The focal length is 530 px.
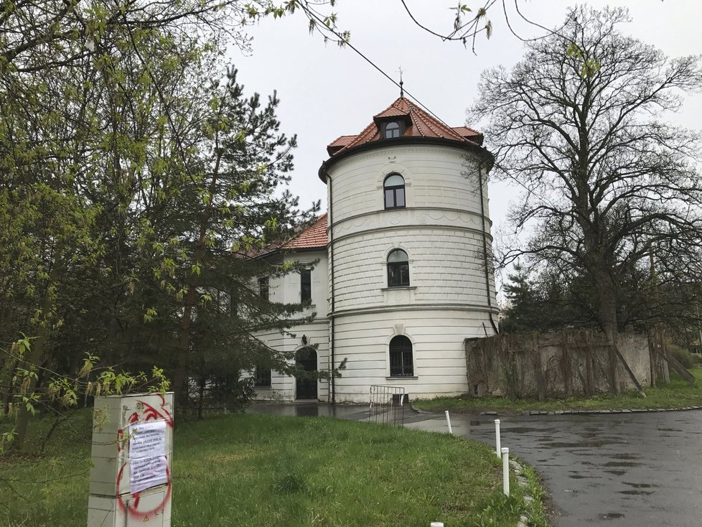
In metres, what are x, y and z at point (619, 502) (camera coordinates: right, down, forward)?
(3.51, 3.12, 6.93)

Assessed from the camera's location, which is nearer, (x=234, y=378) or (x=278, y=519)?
(x=278, y=519)

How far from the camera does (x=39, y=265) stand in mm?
9164

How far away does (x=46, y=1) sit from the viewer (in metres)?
5.46

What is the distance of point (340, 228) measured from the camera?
2714 centimetres

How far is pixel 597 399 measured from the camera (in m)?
19.5

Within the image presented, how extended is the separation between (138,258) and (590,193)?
19.6 m

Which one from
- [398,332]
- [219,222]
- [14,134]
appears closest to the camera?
[14,134]

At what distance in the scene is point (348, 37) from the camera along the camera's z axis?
497 cm

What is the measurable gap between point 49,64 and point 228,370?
1084cm

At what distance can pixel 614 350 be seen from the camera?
806 inches

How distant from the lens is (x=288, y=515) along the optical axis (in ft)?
19.5

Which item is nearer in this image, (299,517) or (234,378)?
(299,517)

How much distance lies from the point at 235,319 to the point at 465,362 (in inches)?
501

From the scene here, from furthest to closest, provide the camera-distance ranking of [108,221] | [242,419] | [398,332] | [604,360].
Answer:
[398,332], [604,360], [242,419], [108,221]

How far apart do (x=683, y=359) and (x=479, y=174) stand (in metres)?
22.8

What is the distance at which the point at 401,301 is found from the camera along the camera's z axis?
24.7m

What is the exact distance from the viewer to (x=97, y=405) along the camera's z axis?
4715mm

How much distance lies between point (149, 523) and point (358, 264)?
21.2m

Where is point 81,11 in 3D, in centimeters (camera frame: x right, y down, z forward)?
(-299, -280, 588)

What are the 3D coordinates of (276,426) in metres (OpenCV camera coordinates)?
(-2.14, 4.71, 15.29)

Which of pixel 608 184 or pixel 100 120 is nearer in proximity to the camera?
pixel 100 120

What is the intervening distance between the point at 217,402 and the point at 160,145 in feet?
38.6
